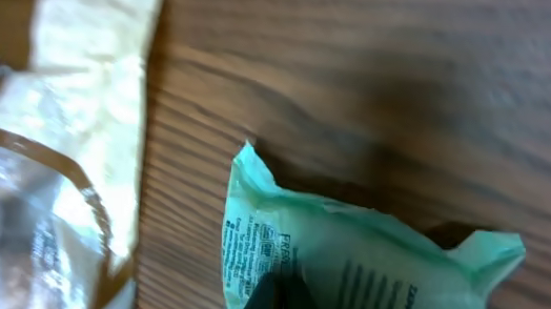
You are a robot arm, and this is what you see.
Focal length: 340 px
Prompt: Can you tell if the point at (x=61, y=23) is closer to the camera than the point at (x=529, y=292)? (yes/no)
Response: No

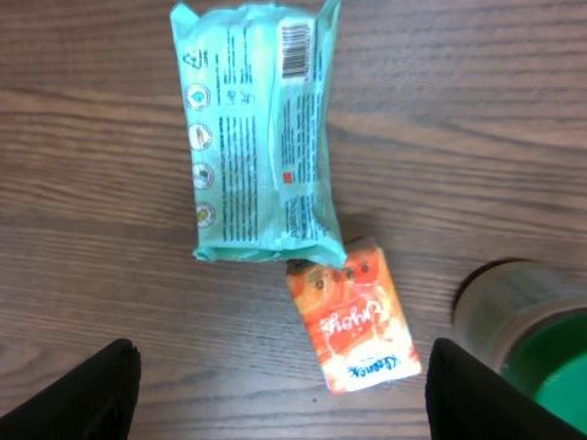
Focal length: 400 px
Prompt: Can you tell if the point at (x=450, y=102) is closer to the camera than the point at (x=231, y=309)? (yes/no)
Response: Yes

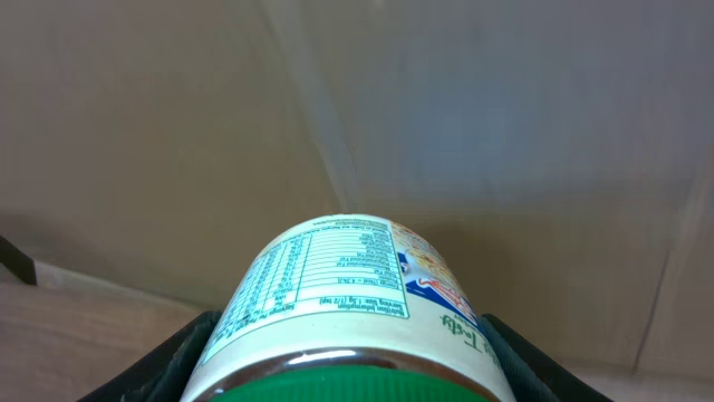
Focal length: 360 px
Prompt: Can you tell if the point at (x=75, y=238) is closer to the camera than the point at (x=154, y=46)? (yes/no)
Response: No

